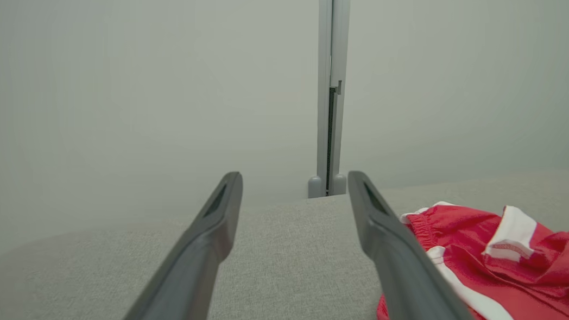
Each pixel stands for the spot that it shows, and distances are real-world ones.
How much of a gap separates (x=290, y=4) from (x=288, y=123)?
10.42 inches

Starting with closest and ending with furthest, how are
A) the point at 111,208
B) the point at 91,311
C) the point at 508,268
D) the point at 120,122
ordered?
the point at 508,268
the point at 91,311
the point at 120,122
the point at 111,208

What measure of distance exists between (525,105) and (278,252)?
0.891 metres

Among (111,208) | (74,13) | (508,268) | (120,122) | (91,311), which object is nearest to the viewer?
(508,268)

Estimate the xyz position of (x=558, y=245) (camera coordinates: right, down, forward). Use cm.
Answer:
(26.6, 8.4, 23.2)

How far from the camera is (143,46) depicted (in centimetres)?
56.7

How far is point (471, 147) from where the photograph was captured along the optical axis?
30.68 inches

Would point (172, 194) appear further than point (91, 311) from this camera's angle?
Yes

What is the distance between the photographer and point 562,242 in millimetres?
228

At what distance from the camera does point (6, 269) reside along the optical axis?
1.074ft

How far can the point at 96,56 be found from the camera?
56.1cm

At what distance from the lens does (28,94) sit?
568 mm

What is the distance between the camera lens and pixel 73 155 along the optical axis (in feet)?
2.090

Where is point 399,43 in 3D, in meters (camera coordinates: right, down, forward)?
(0.283, -0.286, 0.635)

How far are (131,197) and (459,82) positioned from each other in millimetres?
920

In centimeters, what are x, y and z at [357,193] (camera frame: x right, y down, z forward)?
(2.6, 1.1, 9.1)

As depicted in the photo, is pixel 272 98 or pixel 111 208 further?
pixel 111 208

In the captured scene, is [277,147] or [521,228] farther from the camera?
[277,147]

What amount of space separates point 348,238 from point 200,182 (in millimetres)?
491

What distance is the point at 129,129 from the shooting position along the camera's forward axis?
63.3 cm

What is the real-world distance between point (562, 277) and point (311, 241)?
232 mm

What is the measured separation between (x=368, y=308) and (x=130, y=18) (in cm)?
64.5

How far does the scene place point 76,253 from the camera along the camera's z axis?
1.129 feet
